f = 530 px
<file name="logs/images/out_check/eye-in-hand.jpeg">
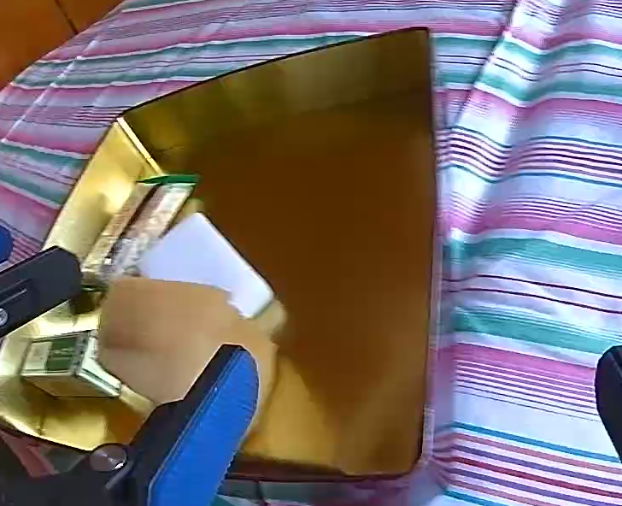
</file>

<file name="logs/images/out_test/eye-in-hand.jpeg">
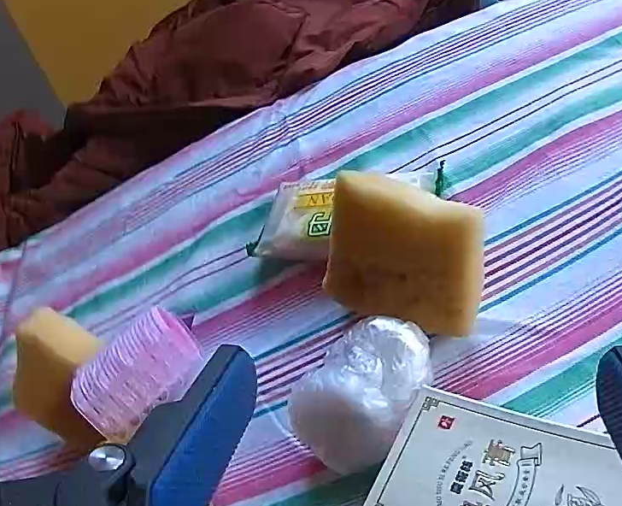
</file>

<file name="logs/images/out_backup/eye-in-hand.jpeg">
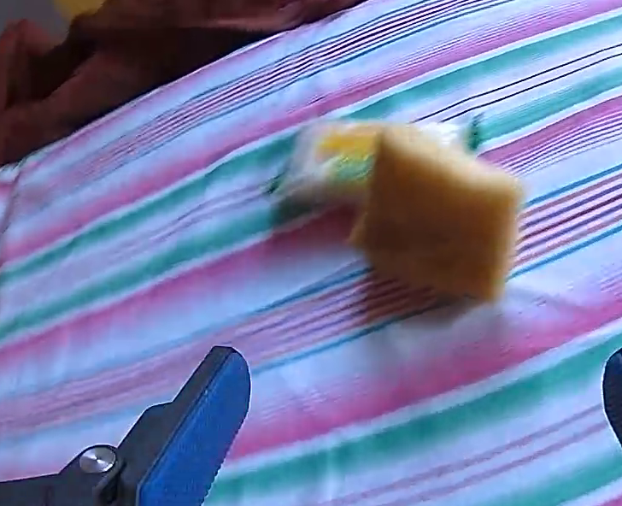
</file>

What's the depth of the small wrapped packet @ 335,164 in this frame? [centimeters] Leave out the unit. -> 26.9
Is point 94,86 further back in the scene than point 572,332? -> yes
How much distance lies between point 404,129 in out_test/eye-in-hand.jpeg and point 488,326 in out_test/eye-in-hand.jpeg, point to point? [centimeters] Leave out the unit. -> 15.0
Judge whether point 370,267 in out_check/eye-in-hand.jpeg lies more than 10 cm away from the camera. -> yes
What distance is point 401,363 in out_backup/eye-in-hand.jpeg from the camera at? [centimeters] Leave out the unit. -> 22.9
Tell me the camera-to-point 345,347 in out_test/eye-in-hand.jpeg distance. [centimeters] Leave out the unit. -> 20.9
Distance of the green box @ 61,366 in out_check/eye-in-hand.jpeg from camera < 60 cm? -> yes
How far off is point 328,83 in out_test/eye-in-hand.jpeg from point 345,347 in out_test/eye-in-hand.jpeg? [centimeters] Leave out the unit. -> 24.6
